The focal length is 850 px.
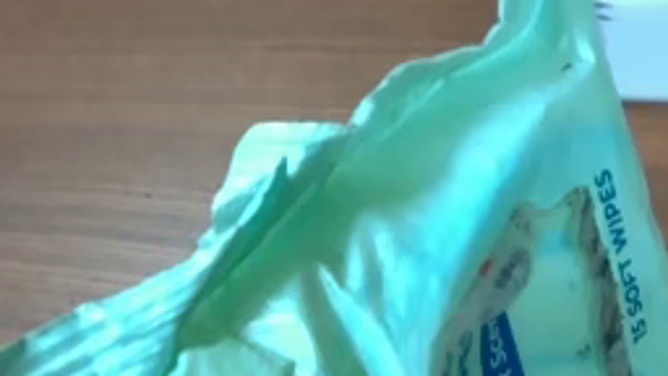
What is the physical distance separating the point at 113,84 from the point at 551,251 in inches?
13.08

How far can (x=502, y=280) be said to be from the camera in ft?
0.312

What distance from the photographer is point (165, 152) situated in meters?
0.371

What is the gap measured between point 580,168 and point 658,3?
17.1 centimetres

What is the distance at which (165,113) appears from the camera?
380mm

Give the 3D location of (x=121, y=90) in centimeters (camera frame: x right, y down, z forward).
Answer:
(-9.5, -4.3, 39.9)

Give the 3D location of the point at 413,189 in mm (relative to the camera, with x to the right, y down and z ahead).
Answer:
(9, 0, 89)

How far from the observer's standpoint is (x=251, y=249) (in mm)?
85

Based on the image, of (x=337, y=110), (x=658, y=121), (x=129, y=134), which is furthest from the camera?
(x=129, y=134)

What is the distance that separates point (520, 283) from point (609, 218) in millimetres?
15

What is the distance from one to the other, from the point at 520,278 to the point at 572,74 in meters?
0.024

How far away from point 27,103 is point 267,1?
0.130 m

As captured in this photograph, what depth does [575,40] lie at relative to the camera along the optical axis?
97 millimetres

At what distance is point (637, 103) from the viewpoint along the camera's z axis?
11.44 inches

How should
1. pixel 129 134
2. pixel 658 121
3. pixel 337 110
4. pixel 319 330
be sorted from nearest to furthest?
pixel 319 330, pixel 658 121, pixel 337 110, pixel 129 134

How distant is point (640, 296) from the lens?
0.346ft

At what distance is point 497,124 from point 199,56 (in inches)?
12.09

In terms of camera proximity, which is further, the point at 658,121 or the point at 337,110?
the point at 337,110

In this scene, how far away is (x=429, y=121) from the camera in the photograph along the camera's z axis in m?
0.093

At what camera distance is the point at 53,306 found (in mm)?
359

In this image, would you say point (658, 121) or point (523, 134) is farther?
point (658, 121)

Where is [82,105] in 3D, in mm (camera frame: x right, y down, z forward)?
(-115, -37, 405)
